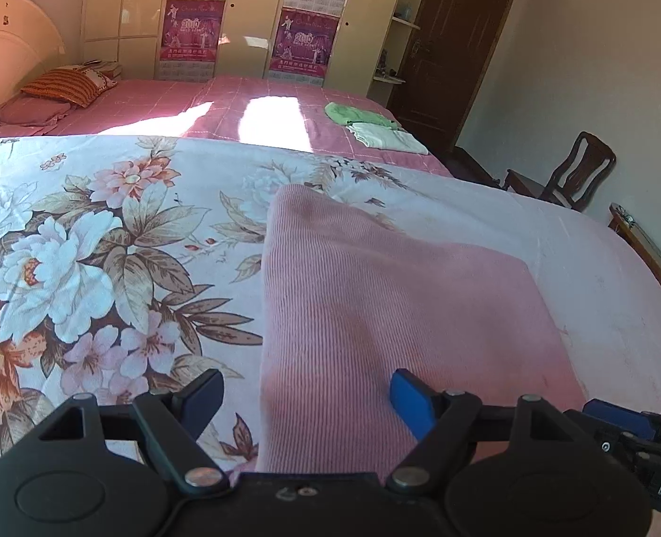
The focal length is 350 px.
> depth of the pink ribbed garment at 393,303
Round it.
20 cm, roughly.
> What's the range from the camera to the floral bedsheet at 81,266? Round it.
It's 22 cm away.
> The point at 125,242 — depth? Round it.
The camera is 25 cm from the point at 125,242.
